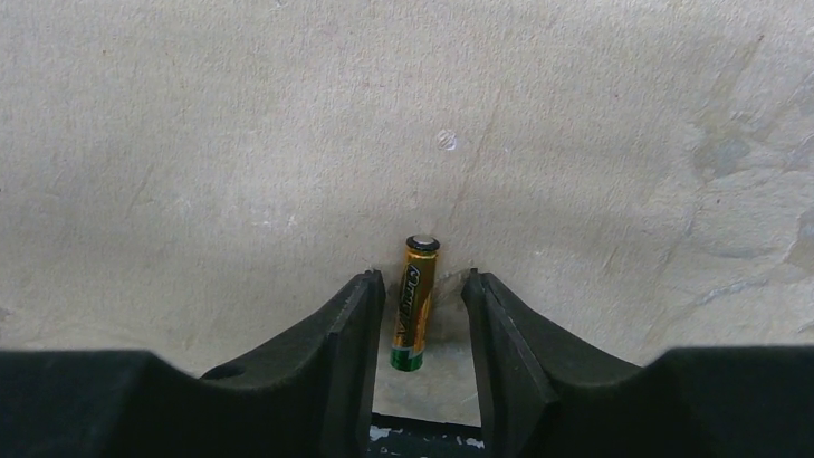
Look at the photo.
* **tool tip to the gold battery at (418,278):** 0.003 m
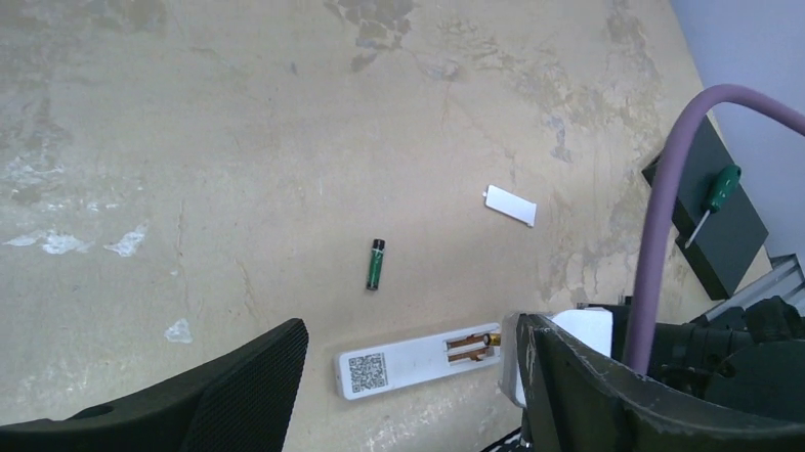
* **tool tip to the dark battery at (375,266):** 0.224 m
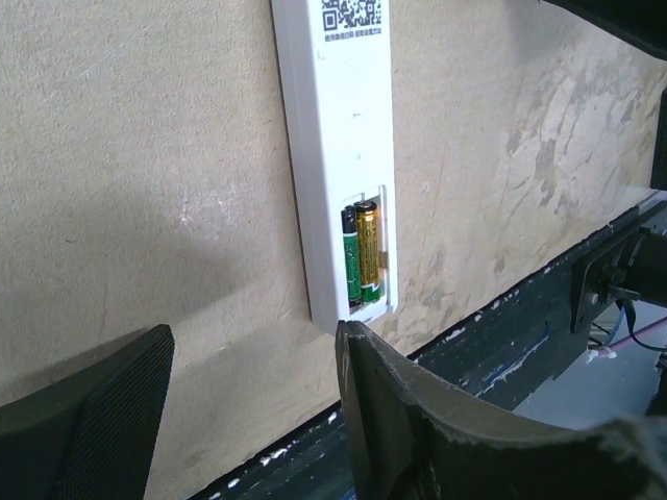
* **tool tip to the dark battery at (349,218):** 0.053 m
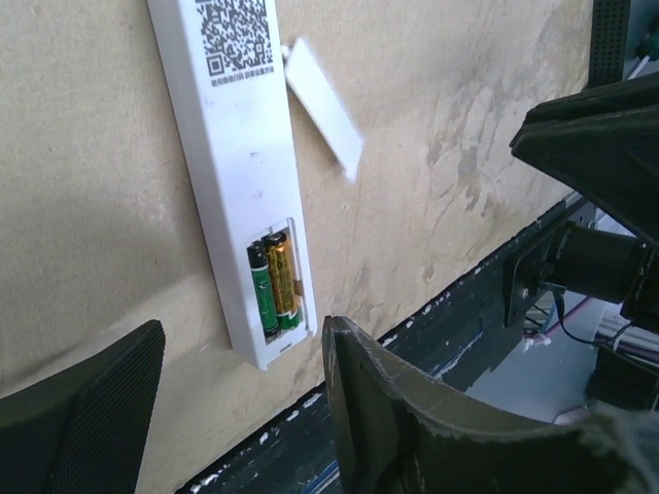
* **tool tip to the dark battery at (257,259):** 0.027 m
